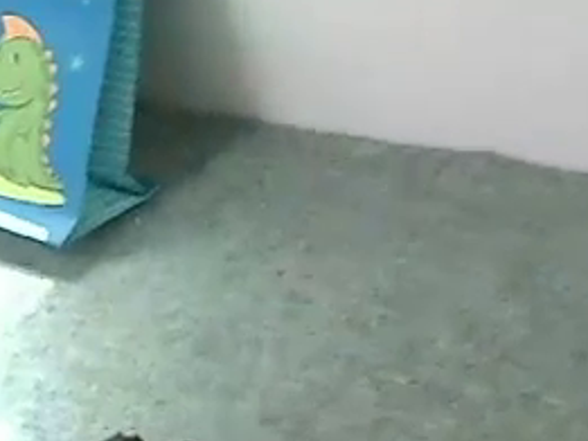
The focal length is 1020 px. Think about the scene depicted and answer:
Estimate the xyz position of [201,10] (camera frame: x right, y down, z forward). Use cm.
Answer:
(-5.6, -12.7, 62.1)

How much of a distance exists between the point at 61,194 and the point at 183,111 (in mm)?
108

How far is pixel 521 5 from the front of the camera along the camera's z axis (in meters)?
0.530

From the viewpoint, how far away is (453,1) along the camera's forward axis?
548mm

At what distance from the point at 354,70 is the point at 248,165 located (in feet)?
0.271

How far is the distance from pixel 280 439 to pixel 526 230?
0.514ft

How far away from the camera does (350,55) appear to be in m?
0.600

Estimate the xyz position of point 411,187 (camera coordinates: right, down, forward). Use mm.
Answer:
(61, -17, 545)

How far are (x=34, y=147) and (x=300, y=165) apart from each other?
16.7cm

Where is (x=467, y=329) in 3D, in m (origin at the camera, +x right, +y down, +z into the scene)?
(0.076, 0.049, 0.460)

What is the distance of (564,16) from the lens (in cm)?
52.2

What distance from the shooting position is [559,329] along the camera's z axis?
44.7 cm

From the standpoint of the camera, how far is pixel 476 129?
0.581 m

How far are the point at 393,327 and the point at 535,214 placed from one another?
92mm

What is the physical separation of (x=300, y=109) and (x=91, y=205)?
0.464 feet

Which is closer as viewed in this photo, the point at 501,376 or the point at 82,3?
the point at 501,376

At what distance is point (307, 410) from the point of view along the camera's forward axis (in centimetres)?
44.9

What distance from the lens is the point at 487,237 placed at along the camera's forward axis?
1.647ft

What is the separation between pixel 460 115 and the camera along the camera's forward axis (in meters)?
0.582

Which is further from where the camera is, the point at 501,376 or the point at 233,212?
the point at 233,212
